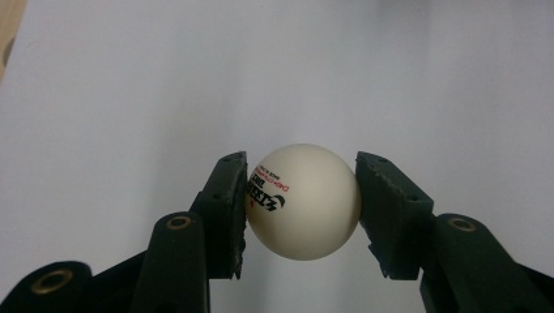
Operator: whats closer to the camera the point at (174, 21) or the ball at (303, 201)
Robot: ball at (303, 201)
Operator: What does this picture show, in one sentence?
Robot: It shows an off-white ball with printed markings held between two black gripper fingers in front of a plain, pale surface.
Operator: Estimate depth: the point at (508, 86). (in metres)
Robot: 0.217
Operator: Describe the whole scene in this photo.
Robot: A black two-fingered gripper is holding an off-white ball with black and red printing on its side. Behind it is a plain, pale surface with soft shadows. A bit of light brown shows in the top left corner.
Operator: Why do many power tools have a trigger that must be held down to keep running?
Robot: So that the tool stops if the user lets go, which makes it safer.
